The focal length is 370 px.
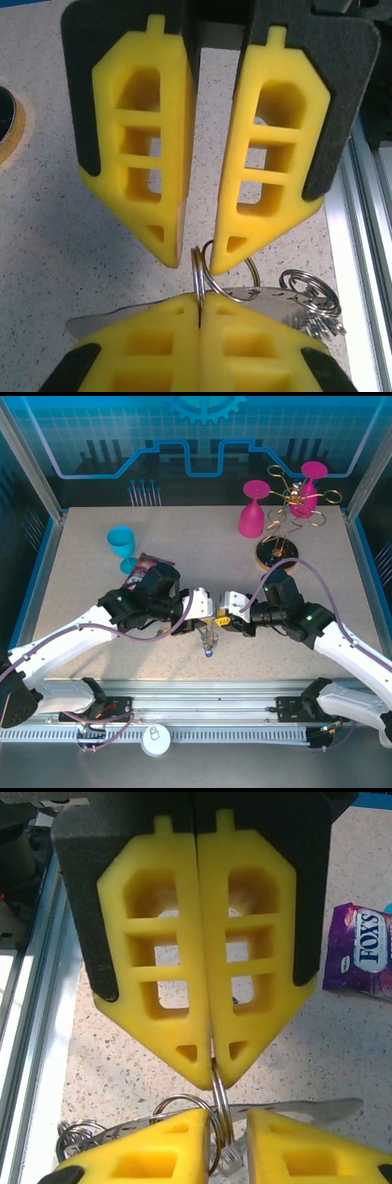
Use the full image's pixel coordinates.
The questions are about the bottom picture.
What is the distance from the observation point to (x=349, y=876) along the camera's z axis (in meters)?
0.508

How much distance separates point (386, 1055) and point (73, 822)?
36.1cm

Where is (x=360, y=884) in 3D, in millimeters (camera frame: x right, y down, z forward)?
(232, -146, 499)

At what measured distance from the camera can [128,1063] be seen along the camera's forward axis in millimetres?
322

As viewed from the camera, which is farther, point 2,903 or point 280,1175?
point 2,903

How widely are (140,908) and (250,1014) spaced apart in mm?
35

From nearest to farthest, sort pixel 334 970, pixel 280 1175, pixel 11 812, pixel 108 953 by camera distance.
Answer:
pixel 280 1175
pixel 108 953
pixel 11 812
pixel 334 970

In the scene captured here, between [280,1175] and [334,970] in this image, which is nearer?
[280,1175]

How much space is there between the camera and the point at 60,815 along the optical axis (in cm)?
7.2

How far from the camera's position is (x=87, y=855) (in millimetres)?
73

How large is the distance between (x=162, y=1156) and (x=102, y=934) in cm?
4.7

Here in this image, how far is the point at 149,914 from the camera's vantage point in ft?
0.284

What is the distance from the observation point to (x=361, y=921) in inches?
16.34

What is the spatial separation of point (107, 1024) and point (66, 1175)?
0.285m

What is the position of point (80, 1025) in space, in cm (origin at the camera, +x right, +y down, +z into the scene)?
(-10.4, 3.4, 33.9)

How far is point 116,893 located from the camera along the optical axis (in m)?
0.075

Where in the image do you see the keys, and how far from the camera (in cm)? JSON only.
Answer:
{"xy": [320, 1111], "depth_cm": 30.9}

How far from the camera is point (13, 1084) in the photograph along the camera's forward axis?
12.13 inches
